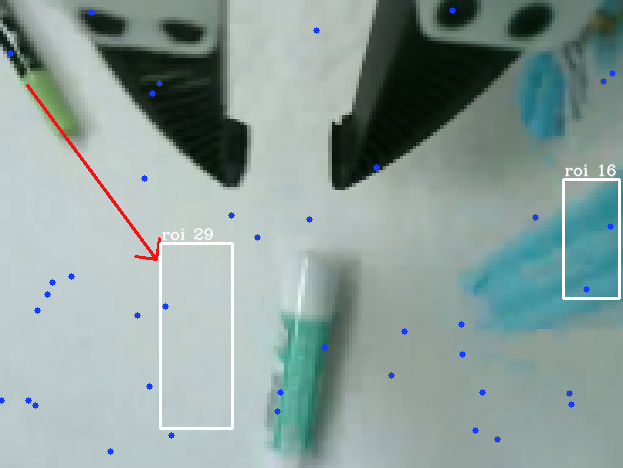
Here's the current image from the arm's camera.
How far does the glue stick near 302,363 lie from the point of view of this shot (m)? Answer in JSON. {"value_m": 0.187}
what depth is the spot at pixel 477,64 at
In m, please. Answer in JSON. {"value_m": 0.087}
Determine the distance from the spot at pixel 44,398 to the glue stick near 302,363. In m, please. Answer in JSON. {"value_m": 0.115}
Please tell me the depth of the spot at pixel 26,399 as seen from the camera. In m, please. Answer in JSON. {"value_m": 0.197}
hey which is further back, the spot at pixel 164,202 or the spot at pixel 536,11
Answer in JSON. {"value": "spot at pixel 164,202"}
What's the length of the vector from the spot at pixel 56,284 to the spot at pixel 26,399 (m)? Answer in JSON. {"value_m": 0.053}
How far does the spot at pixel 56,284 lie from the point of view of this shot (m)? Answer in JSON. {"value_m": 0.195}
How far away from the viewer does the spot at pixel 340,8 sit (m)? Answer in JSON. {"value_m": 0.186}
